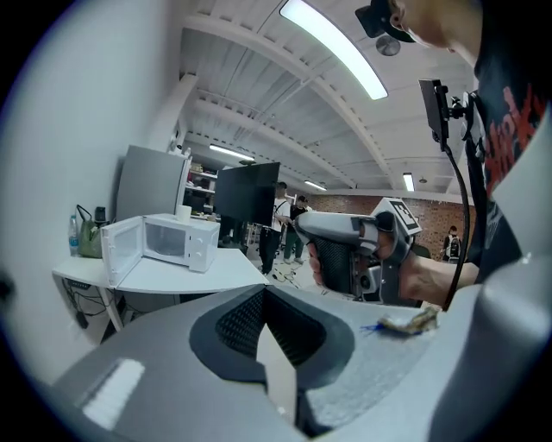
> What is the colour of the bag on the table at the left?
The bag is green.
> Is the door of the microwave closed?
No, the microwave door is open.
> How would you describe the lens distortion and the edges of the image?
Strong fisheye distortion with dark corners
> How far do you reckon point (242,154) is from the spot @ (185,211), in m?
3.05 m
